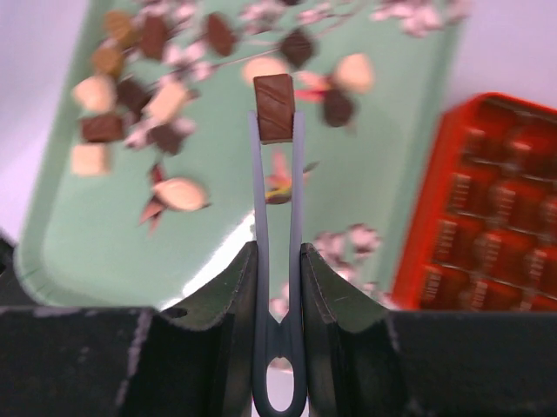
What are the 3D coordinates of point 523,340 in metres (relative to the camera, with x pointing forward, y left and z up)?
(0.033, -0.023, -0.013)

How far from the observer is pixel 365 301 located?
8.3 cm

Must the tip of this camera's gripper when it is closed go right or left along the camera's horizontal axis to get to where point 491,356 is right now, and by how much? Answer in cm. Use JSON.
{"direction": "right", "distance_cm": 2.1}

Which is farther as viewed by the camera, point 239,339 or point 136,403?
point 239,339

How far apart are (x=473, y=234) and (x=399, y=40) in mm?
180

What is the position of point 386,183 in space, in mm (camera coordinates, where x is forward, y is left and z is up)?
(298, -91, 23)

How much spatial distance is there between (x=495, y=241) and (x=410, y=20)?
20.4cm

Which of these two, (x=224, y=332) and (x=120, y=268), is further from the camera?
(x=120, y=268)

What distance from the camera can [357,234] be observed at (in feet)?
0.97

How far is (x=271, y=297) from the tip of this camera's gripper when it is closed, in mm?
158

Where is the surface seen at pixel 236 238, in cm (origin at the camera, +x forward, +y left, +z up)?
(29.5, 4.0, -2.4)

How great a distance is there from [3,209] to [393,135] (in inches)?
13.66

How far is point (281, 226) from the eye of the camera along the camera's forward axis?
11.63 inches

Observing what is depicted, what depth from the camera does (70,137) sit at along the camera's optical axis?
288mm

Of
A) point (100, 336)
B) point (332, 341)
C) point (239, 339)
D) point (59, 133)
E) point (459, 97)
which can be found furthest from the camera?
point (459, 97)

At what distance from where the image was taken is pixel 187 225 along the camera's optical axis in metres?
0.29

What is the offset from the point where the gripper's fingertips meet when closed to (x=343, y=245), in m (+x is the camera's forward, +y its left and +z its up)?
(0.147, -0.054, -0.014)

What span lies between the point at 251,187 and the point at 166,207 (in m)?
0.07

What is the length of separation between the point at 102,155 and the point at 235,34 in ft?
0.50

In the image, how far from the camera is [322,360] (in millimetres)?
78

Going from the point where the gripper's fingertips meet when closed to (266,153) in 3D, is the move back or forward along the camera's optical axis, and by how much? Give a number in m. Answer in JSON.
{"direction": "forward", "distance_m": 0.144}

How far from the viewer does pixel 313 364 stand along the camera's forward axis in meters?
0.10

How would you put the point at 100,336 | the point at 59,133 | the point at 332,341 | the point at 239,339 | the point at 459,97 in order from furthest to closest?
the point at 459,97, the point at 59,133, the point at 239,339, the point at 332,341, the point at 100,336

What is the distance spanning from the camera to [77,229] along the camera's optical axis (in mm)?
292

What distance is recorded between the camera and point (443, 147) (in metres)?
0.26

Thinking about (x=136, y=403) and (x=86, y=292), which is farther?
(x=86, y=292)

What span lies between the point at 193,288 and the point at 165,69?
0.19 metres
